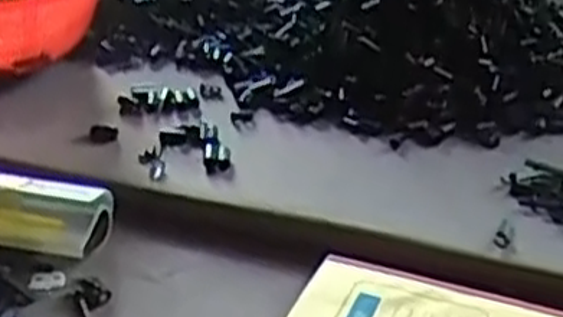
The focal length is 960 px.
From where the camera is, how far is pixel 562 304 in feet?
1.76

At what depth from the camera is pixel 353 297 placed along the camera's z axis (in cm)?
53.5

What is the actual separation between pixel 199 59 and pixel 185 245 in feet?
0.82

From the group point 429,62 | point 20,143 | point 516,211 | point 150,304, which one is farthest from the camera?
point 429,62

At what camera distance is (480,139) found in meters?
0.70

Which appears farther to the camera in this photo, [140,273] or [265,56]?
[265,56]

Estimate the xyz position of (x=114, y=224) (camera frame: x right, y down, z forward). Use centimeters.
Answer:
(-10.3, 4.1, 60.6)

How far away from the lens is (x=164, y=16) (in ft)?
2.80

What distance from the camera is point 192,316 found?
1.789 feet

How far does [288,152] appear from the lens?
679mm

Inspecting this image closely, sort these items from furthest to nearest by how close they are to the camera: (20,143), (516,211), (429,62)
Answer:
(429,62) > (20,143) > (516,211)

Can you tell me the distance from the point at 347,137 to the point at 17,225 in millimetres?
237

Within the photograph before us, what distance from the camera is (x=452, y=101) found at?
709 millimetres

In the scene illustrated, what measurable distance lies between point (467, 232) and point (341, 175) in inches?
3.84

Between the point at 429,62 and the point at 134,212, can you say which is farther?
the point at 429,62

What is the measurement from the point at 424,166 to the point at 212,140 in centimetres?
14.9

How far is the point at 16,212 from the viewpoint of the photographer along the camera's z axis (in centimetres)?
61.3

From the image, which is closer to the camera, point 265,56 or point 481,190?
point 481,190

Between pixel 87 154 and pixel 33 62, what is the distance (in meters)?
0.12

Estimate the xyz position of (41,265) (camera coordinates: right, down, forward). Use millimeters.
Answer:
(-140, 63, 573)

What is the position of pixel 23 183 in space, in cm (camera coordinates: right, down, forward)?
(-15.4, 1.5, 59.1)

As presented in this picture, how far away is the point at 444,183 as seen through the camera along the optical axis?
2.122 feet

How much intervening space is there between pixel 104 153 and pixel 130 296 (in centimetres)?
14.8
